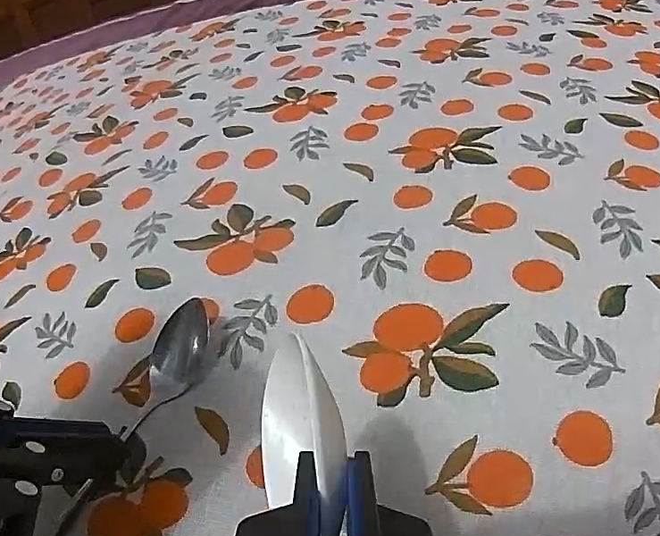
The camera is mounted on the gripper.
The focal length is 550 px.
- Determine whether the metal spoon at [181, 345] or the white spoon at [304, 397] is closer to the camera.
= white spoon
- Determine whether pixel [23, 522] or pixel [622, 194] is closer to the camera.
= pixel [23, 522]
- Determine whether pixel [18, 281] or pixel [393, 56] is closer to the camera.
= pixel [18, 281]
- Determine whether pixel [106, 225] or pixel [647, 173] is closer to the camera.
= pixel [647, 173]
